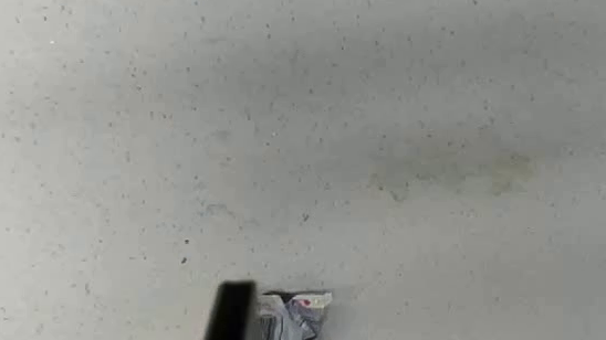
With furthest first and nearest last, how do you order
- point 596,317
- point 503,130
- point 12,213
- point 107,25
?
1. point 596,317
2. point 503,130
3. point 12,213
4. point 107,25

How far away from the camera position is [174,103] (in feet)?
1.939

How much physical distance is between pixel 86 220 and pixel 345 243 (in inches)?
8.11

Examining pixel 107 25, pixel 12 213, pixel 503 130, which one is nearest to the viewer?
pixel 107 25

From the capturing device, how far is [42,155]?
0.588m

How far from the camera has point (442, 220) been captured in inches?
26.45

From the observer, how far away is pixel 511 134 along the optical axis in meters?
0.652

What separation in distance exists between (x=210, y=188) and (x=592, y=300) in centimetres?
37.2

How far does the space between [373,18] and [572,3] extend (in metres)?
0.157

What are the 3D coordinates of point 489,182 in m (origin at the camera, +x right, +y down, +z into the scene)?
(0.154, 0.011, 0.666)

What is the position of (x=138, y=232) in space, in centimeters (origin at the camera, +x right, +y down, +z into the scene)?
(-12.7, 4.9, 62.5)

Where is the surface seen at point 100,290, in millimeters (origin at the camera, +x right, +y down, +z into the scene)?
(-160, 96, 637)

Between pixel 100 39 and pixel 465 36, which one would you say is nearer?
pixel 100 39

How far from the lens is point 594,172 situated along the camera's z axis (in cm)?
68.1

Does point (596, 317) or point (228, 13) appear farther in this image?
point (596, 317)

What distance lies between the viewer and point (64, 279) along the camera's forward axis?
628 mm

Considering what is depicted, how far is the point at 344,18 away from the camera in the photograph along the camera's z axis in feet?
1.936

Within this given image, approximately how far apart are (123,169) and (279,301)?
0.520ft

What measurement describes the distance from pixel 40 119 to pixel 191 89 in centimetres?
10.8

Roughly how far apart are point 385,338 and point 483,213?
5.57 inches

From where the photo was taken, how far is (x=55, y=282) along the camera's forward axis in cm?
62.8

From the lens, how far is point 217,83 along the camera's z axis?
591 mm

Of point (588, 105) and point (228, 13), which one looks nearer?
point (228, 13)
